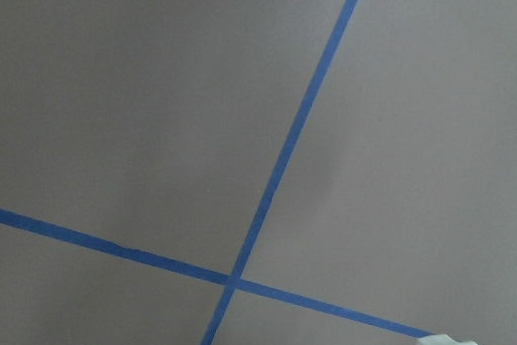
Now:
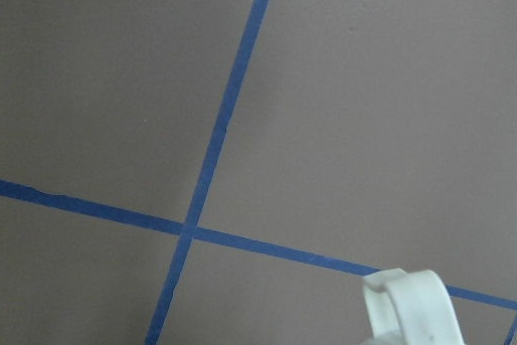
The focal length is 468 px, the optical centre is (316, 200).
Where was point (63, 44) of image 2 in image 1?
[151, 129]
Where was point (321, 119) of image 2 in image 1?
[350, 192]
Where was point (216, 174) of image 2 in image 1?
[260, 235]
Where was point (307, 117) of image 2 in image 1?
[338, 190]
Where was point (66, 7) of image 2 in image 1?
[157, 100]
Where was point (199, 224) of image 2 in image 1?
[242, 277]
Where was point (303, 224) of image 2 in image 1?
[328, 280]
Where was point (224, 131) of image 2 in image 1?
[270, 200]
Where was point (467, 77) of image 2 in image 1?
[475, 159]
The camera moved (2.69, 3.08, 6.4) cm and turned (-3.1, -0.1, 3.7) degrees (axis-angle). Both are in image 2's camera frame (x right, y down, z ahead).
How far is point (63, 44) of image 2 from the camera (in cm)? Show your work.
Same point in image 1: (151, 129)
Lens distortion: small
Corrected for the turn = (151, 129) rotated by (3.1, 0.1, -3.7) degrees = (145, 114)
Parallax in x = 145 − 63 = 82 px
Pixels from centre = 145 − 316 = -171 px
Depth = (focal length × move right − pixels from centre × move ahead) / parallax = (468 × 2.69 − (-171) × 6.4) / 82 = (1258.92 − (-1094.4)) / 82 = 2353.32 / 82 = 28.7 cm
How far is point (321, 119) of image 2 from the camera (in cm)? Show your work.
Same point in image 1: (350, 192)
Lens distortion: small
Corrected for the turn = (350, 192) rotated by (3.1, 0.1, -3.7) degrees = (349, 164)
Parallax in y = 164 − 119 = 45 px
Pixels from centre = 164 − 200 = -36 px
Depth = (focal length × move down − pixels from centre × move ahead) / parallax = (468 × 3.08 − (-36) × 6.4) / 45 = (1441.44 − (-230.4)) / 45 = 1671.84 / 45 = 37.2 cm
